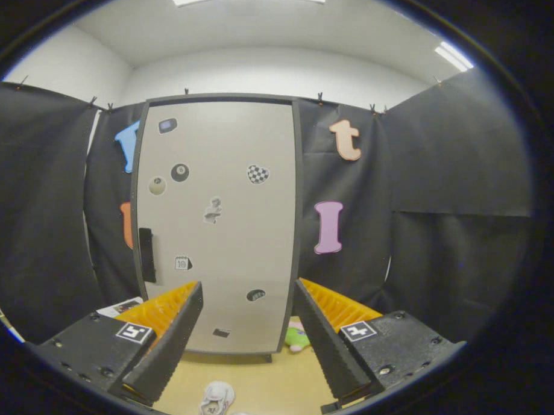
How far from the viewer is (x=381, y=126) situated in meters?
1.02

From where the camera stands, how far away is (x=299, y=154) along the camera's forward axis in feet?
1.41

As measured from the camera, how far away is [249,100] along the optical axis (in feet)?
1.35

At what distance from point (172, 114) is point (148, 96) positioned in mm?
1056

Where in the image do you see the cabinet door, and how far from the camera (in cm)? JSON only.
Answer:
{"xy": [217, 222], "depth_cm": 40.5}

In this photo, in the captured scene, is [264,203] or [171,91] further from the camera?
[171,91]

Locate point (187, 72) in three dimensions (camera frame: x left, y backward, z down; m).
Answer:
(0.588, -0.968, -1.156)

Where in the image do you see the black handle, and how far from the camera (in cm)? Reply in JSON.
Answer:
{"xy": [146, 255], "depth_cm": 36.8}

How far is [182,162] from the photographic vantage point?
0.39 meters

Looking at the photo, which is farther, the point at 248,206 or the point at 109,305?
the point at 109,305

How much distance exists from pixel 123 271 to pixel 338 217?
1.25m

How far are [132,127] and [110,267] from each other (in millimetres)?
988

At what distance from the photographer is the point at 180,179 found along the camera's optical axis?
0.39 metres

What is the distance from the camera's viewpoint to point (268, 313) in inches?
17.29

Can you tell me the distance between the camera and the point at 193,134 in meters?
0.39

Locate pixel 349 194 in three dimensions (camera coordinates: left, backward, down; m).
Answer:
(-0.401, -1.007, -0.077)

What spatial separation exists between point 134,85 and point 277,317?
1.89m

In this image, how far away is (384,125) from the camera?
1.01 m

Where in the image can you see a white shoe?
(216, 400)

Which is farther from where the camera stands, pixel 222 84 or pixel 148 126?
pixel 222 84
